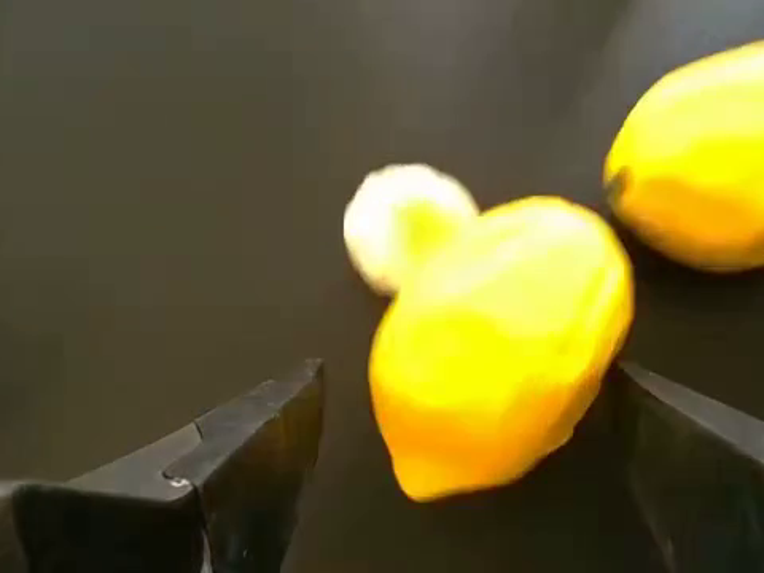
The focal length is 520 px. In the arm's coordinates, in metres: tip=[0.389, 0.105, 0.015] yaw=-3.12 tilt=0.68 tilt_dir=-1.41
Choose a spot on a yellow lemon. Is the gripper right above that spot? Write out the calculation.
Yellow lemon: at (503, 327)
Spot straight below the gripper: (472, 381)
Gap right in the image ≈ 0.006 m
Gap up in the image ≈ 0.007 m
Image right, in the arm's axes = (cos(yaw), sin(yaw)) = (cos(-3.12), sin(-3.12)) = (-1.000, -0.022)
Image up, in the arm's axes = (-sin(yaw), cos(yaw)) = (0.022, -1.000)
Move = gap right · image right + gap up · image up = 0.006 · (-1.000, -0.022) + 0.007 · (0.022, -1.000) = (-0.006, -0.007) m
Goal = tip + move = (0.389, 0.105) + (-0.006, -0.007) = (0.383, 0.098) m
Distance to move = √((-0.006)² + (-0.007)²) = 0.009 m
Lined up (within 0.02 m)? 0.009 < 0.02, so yes
